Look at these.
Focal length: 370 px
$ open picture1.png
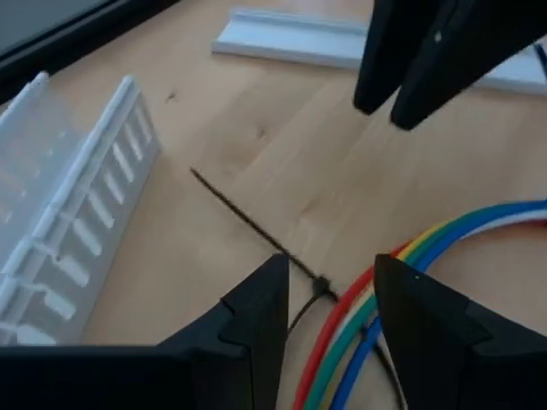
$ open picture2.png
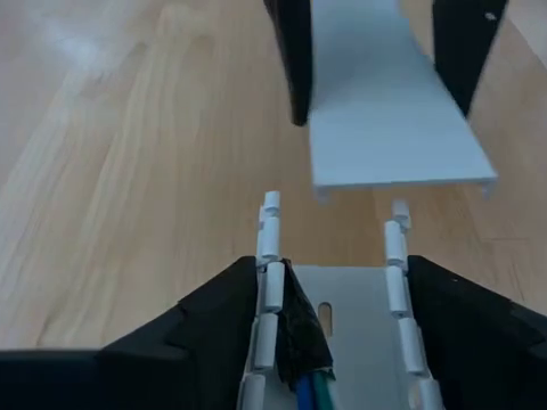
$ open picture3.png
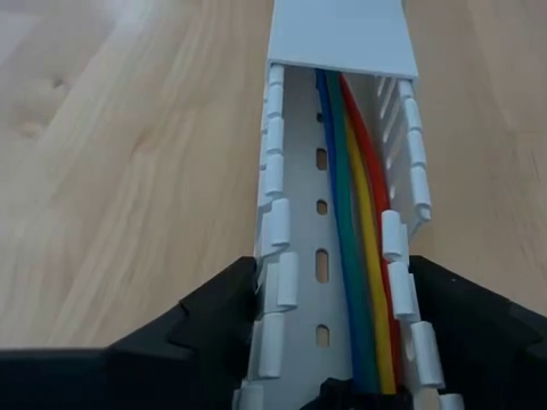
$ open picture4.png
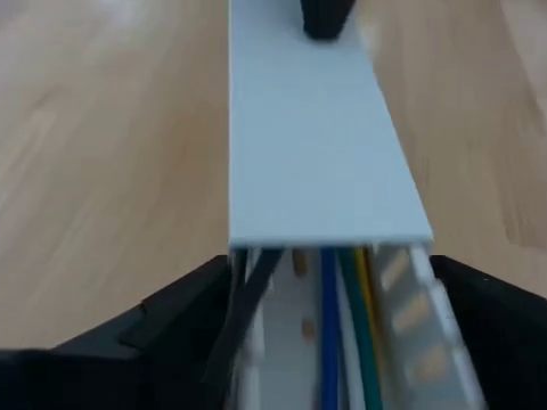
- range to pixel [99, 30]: 208 mm
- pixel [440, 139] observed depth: 184 mm
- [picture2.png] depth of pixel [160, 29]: 258 mm
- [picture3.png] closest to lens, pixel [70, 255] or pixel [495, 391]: pixel [495, 391]
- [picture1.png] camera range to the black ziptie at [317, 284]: 161 mm
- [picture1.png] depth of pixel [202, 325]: 67 mm
